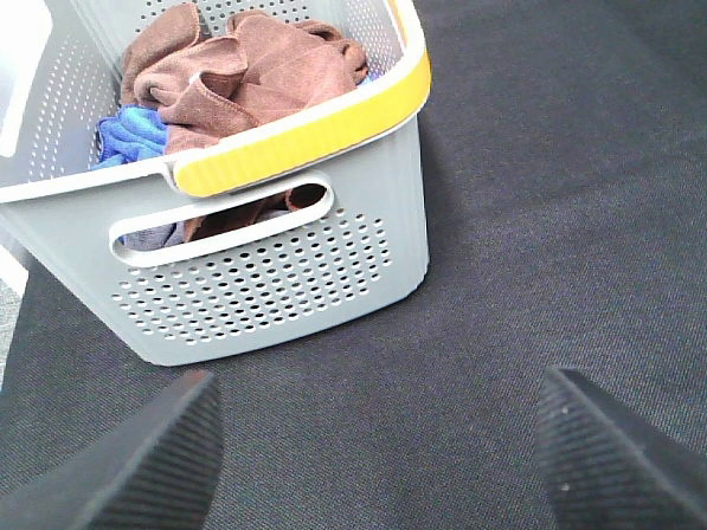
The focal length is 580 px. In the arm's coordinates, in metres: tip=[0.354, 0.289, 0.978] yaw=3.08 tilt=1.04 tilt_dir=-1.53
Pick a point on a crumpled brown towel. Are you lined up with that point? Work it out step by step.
Crumpled brown towel: at (238, 70)
Going straight down, the gripper lands: below the picture
Gap right in the picture ≈ -0.136 m
Gap up in the picture ≈ 0.365 m
Picture right, in the arm's axes = (cos(yaw), sin(yaw)) = (cos(3.08), sin(3.08)) = (-0.998, 0.062)
Picture up, in the arm's axes = (-sin(yaw), cos(yaw)) = (-0.062, -0.998)
Move = gap right × picture right + gap up × picture up = -0.136 × (-0.998, 0.062) + 0.365 × (-0.062, -0.998) = (0.113, -0.373) m
Goal = tip + move = (0.354, 0.289) + (0.113, -0.373) = (0.467, -0.084) m
Length of the move = √(0.113² + (-0.373)²) = 0.390 m
Lined up (within 0.02 m)? 0.390 ≥ 0.02, so no
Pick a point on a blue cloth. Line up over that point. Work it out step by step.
Blue cloth: at (124, 127)
Going straight down, the gripper lands: below the picture
Gap right in the picture ≈ -0.234 m
Gap up in the picture ≈ 0.334 m
Picture right, in the arm's axes = (cos(yaw), sin(yaw)) = (cos(3.08), sin(3.08)) = (-0.998, 0.062)
Picture up, in the arm's axes = (-sin(yaw), cos(yaw)) = (-0.062, -0.998)
Move = gap right × picture right + gap up × picture up = -0.234 × (-0.998, 0.062) + 0.334 × (-0.062, -0.998) = (0.213, -0.348) m
Goal = tip + move = (0.354, 0.289) + (0.213, -0.348) = (0.567, -0.059) m
Length of the move = √(0.213² + (-0.348)²) = 0.408 m
Already lined up (within 0.02 m)? 0.408 ≥ 0.02, so no
